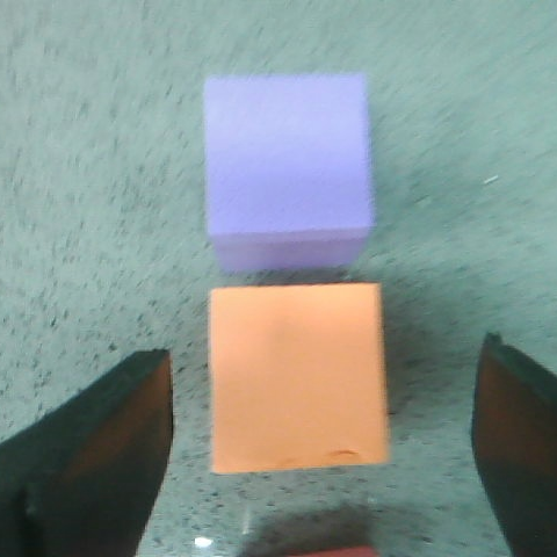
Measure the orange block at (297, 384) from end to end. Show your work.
Physical size: about 6.0 cm
Endpoints: (295, 285), (300, 466)
Apparent size = sqrt((300 - 295)^2 + (466 - 285)^2) = 181 px
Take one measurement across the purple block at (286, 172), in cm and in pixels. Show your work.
Physical size: about 6.1 cm
Endpoints: (207, 174), (370, 170)
Apparent size = sqrt((370 - 207)^2 + (174 - 170)^2) = 163 px
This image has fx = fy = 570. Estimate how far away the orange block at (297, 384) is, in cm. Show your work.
Distance from the camera = focal length * physical size / apparent size = 570 * 6.0 / 181 = 18.9 cm
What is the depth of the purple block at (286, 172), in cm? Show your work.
Distance from the camera = focal length * physical size / apparent size = 570 * 6.1 / 163 = 21.3 cm
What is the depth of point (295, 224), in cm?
20.6
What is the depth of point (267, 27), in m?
0.291
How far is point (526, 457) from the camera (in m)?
0.092
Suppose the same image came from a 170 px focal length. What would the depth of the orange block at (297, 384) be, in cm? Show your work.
Distance from the camera = focal length * physical size / apparent size = 170 * 6.0 / 181 = 5.6 cm
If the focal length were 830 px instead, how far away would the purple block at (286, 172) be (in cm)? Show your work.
Distance from the camera = focal length * physical size / apparent size = 830 * 6.1 / 163 = 31.1 cm
